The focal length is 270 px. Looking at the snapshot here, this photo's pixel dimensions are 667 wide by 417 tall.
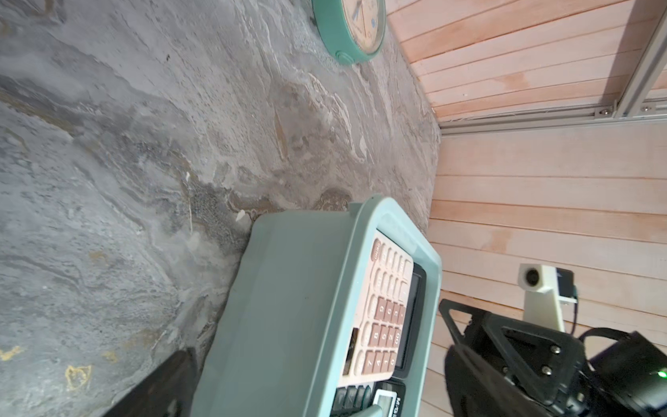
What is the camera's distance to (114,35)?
0.553 ft

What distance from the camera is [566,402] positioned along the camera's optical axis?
0.833 ft

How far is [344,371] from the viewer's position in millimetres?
198

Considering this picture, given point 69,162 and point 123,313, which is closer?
point 69,162

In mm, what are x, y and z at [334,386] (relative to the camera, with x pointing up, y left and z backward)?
(-101, 0, -164)

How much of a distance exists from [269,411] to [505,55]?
683 mm

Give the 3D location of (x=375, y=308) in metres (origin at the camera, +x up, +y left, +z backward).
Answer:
(-0.079, -0.034, -0.227)

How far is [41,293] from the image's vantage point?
151mm

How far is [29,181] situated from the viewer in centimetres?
14.3

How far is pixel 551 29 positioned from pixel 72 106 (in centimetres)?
67.9

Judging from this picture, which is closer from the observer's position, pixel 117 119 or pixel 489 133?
pixel 117 119

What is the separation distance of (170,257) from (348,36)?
29.3 cm

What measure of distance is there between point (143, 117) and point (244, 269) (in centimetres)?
14.3

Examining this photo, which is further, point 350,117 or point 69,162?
point 350,117

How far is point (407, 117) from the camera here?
1.882 feet

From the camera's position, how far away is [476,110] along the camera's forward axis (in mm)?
743

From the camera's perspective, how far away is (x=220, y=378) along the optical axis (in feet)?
0.710

